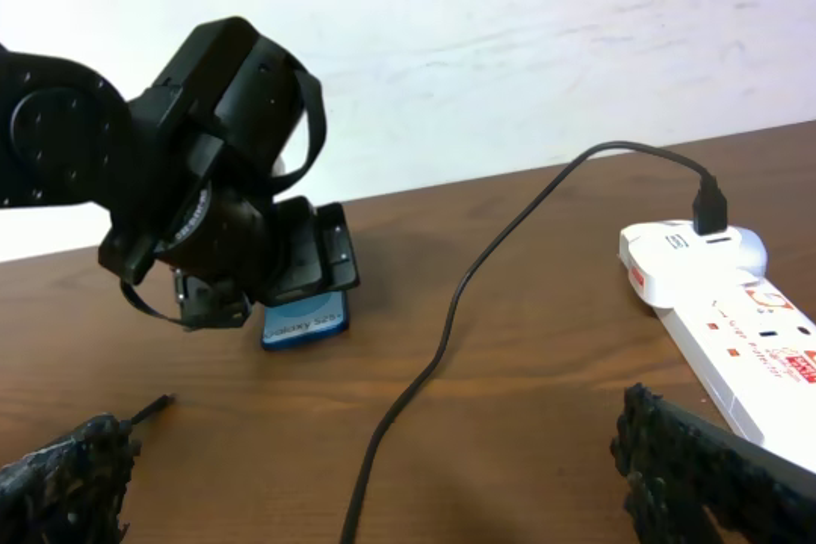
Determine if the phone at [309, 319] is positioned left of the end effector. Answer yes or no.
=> Yes
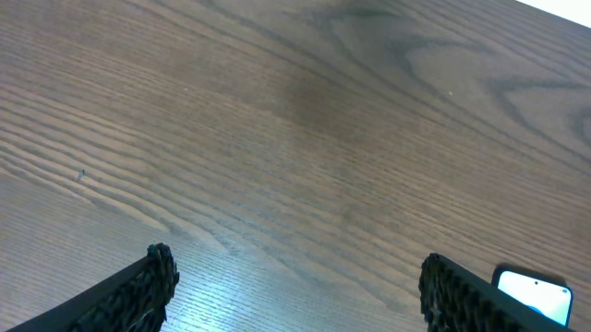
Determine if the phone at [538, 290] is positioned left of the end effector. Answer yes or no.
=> No
